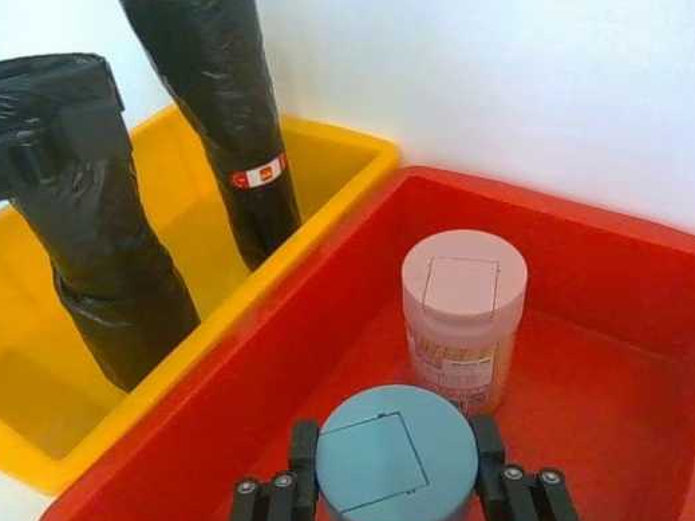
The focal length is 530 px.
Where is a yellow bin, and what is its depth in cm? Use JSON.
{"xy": [332, 154], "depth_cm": 32.6}
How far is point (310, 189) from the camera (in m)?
0.355
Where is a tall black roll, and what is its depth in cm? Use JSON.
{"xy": [217, 94], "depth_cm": 24.3}
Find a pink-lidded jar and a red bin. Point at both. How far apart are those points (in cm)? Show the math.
Pink-lidded jar: pixel (464, 314), depth ≈ 19.5 cm
Red bin: pixel (640, 348), depth ≈ 26.8 cm
Gap across the image ≈ 10.5 cm
Depth gap = 26.8 − 19.5 = 7.3 cm
Straight-line distance = √(gap across the image² + depth gap²) = √(10.5² + 7.3²) = 12.8 cm
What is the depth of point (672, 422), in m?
0.236
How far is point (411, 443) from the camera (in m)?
0.151
